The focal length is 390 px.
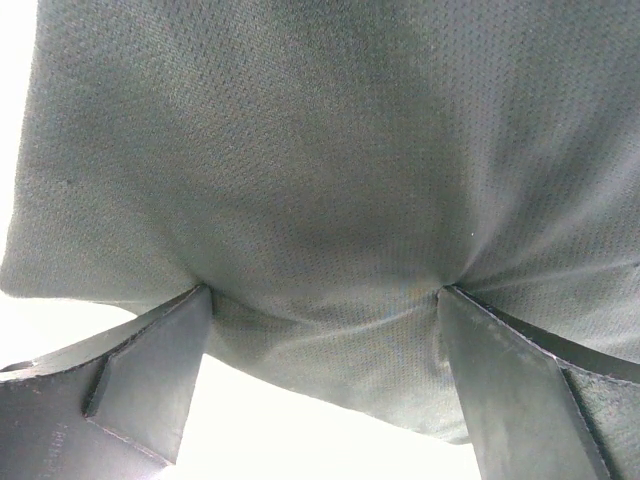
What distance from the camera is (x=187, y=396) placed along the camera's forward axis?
0.406 feet

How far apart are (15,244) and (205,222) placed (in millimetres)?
61

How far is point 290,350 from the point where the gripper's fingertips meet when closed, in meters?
0.026

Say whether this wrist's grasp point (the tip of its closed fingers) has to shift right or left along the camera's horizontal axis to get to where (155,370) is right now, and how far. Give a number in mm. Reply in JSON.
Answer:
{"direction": "left", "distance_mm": 43}

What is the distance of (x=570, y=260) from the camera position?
11.6cm

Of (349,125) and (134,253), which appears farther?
(134,253)

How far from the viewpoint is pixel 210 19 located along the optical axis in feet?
0.270

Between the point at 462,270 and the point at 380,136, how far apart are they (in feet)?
0.172

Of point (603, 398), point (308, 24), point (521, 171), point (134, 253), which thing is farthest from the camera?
point (134, 253)

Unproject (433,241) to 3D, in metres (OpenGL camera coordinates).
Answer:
(0.032, 0.001, -0.118)

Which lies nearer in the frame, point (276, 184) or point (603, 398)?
point (603, 398)

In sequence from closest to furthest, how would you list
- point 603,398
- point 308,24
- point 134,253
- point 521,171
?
point 603,398, point 308,24, point 521,171, point 134,253

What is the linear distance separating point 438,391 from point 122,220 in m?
0.137

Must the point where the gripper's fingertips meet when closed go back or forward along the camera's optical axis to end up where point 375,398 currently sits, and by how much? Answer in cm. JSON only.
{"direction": "forward", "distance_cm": 2.1}

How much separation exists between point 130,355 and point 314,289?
0.059m

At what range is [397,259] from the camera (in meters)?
0.124

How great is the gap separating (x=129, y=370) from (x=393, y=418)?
0.132 metres

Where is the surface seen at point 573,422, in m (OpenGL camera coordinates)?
(0.043, -0.031, -0.069)

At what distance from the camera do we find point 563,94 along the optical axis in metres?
0.094

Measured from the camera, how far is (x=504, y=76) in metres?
0.092

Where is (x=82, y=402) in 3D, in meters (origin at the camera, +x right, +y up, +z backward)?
(-0.045, -0.029, -0.072)

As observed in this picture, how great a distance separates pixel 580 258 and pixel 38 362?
0.139 m

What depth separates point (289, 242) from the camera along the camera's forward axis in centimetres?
11.9

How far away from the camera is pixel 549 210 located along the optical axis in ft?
0.356

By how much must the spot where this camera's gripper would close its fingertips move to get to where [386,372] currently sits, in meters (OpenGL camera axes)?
(0.025, -0.033, -0.008)

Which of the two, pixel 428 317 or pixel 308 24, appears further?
pixel 428 317

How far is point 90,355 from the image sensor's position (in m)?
0.080
